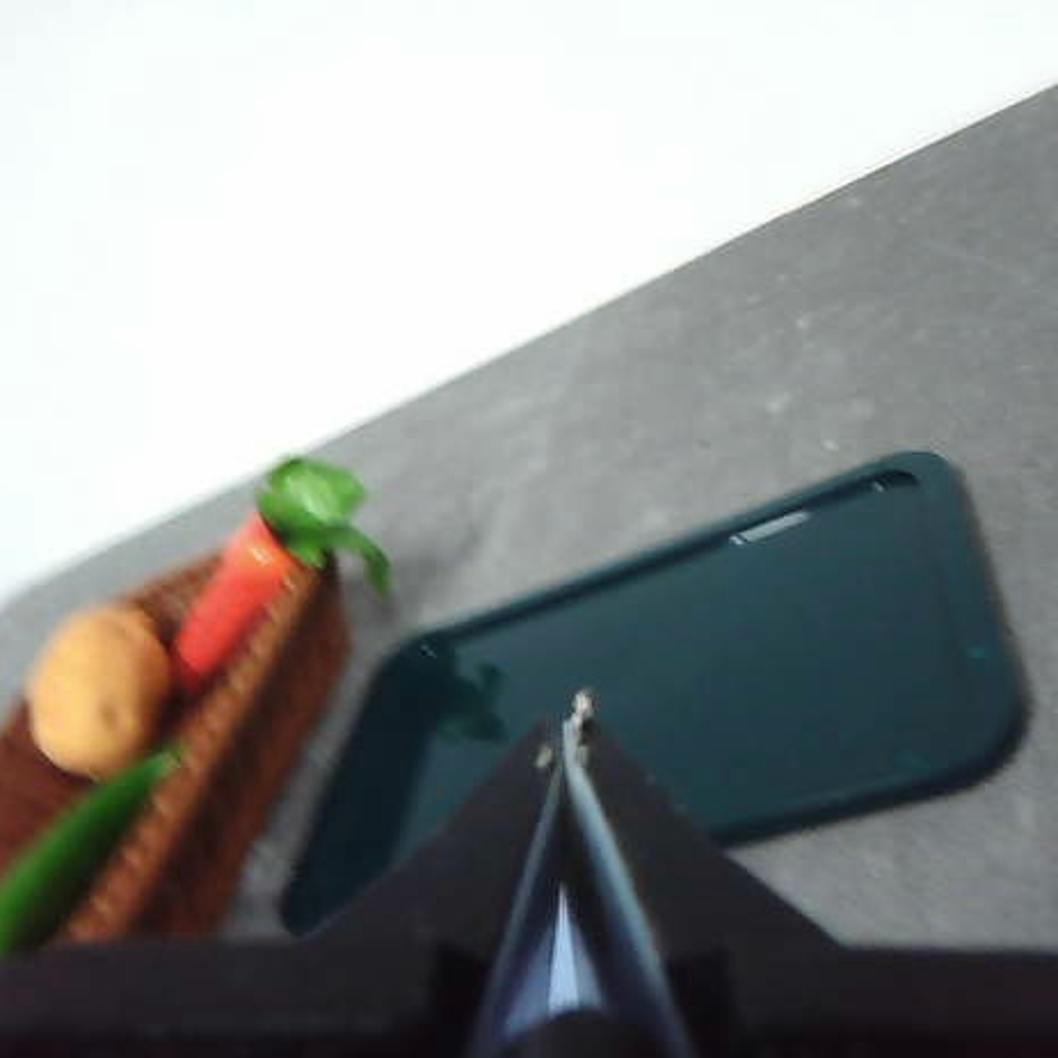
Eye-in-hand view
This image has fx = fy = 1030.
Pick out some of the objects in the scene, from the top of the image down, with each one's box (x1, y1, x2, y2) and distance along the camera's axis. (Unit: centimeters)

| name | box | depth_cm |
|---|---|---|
| dark green tray | [283, 452, 1024, 932] | 33.9 |
| red carrot | [171, 512, 299, 695] | 49.5 |
| yellow potato | [27, 606, 171, 777] | 49.6 |

